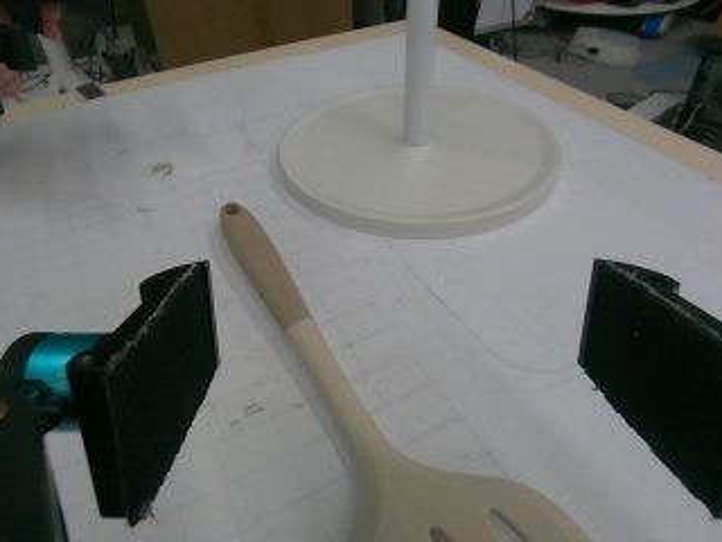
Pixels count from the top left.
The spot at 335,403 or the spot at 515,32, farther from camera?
It's the spot at 515,32.

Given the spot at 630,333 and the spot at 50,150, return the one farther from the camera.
The spot at 50,150 is further away.

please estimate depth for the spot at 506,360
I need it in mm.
Close to 234 mm.

